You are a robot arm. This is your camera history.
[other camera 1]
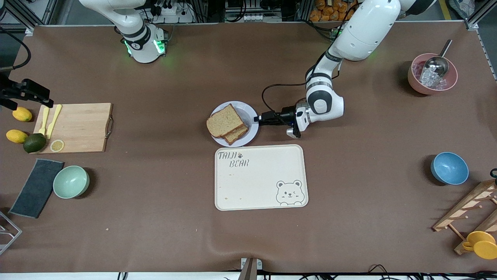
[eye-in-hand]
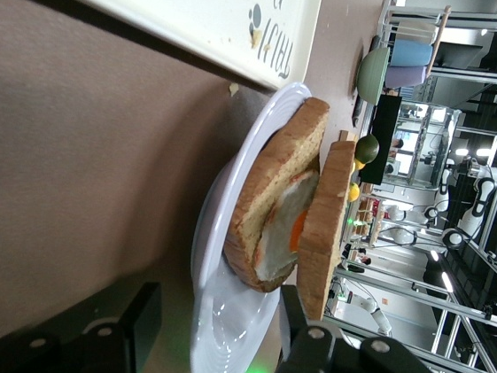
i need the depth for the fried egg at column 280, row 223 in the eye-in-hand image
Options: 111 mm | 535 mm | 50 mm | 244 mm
244 mm
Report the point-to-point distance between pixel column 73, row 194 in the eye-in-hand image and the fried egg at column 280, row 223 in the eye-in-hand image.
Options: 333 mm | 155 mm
155 mm
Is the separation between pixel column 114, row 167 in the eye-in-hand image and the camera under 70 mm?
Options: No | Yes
No
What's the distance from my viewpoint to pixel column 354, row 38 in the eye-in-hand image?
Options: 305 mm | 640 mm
640 mm
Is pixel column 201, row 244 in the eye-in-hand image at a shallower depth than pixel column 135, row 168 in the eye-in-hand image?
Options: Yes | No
No
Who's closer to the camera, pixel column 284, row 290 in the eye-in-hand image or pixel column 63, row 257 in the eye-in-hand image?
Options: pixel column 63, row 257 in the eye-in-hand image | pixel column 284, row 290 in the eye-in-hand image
pixel column 63, row 257 in the eye-in-hand image
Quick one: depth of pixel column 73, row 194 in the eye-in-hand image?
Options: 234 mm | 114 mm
114 mm
